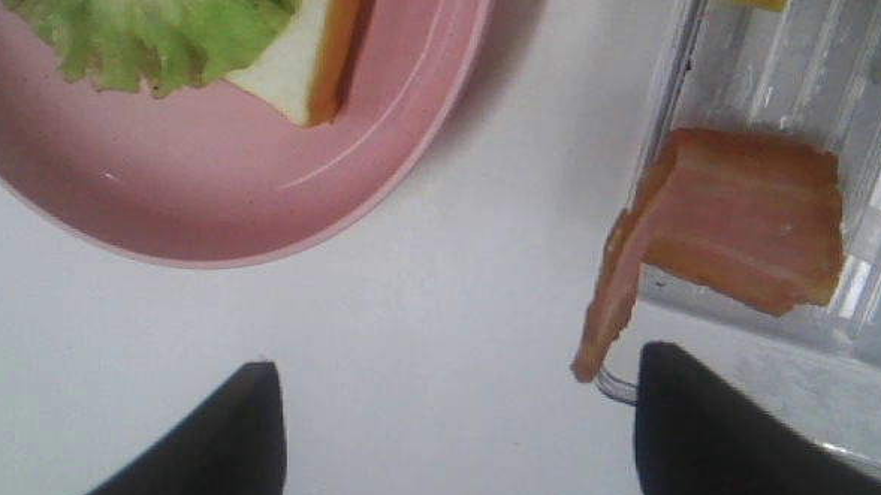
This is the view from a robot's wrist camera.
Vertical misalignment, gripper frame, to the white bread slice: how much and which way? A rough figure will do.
Around 3 cm up, I think.
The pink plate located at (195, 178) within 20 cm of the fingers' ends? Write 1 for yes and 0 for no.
1
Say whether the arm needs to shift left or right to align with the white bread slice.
It's left for the white bread slice.
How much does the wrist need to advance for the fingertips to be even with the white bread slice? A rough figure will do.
It's 11 cm.
